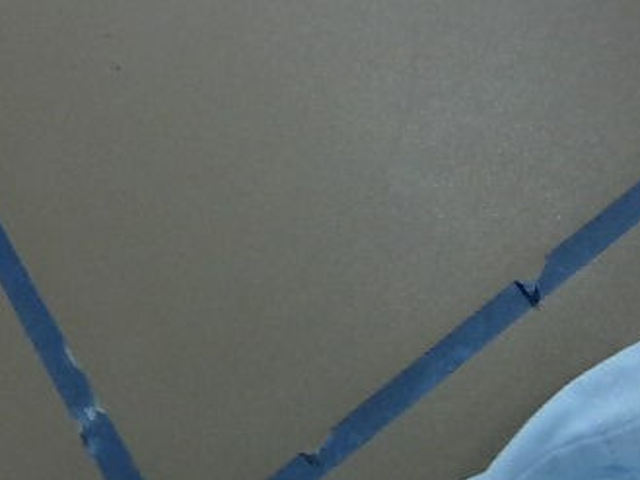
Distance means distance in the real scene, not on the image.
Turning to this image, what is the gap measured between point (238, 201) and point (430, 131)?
0.07 meters

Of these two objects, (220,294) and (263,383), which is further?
(220,294)

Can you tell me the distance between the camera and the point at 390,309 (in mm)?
270

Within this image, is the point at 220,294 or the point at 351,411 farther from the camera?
the point at 220,294

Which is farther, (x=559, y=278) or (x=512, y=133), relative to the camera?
(x=512, y=133)

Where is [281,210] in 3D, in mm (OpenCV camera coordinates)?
(-13, -10, 303)

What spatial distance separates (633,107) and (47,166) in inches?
8.48

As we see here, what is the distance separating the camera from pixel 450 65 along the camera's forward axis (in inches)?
12.17

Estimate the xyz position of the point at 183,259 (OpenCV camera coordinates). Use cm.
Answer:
(-4.6, 0.7, 30.7)

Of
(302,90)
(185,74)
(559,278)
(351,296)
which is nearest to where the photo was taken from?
(559,278)

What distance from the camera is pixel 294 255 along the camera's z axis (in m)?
0.29

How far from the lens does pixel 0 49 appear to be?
0.40 m

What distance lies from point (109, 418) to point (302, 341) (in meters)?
0.07

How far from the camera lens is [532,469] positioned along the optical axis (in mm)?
220

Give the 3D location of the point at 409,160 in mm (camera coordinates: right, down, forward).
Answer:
(29, -26, 295)

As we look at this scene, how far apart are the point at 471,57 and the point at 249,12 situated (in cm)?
9.7

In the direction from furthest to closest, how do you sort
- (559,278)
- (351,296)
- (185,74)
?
(185,74) → (351,296) → (559,278)

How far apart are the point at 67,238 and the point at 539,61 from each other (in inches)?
6.97

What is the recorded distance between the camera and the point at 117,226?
0.33m

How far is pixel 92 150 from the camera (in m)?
0.35

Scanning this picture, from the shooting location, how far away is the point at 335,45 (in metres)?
0.33

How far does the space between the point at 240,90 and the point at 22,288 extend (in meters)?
0.10

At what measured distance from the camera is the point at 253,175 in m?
0.32
